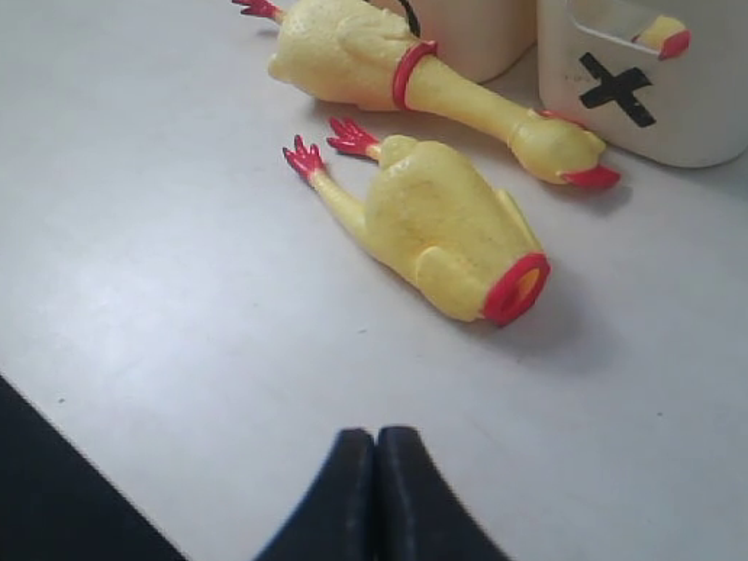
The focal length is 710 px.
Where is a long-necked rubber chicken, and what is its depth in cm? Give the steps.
Position in the image: (451, 232)
Opposite edges: (380, 260), (467, 159)
Span in the image = √((467 - 380)² + (260 - 159)²) = 133 px
Physical span ≈ 8.2 cm
Distance = focal length × physical span / span in the image = 710 × 8.2 / 133 = 43.8 cm
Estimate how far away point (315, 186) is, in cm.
51.4
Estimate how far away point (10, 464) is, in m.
0.519
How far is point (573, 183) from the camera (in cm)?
47.0
